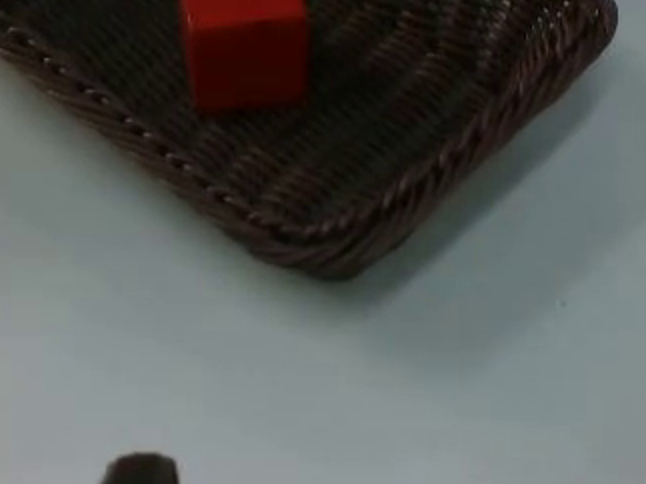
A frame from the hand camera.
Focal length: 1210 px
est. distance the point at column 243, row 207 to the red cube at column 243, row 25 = 0.097 m
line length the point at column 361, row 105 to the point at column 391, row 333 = 0.112 m
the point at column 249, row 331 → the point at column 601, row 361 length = 0.131 m
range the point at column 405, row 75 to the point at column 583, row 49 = 0.088 m
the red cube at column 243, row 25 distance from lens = 0.489 m
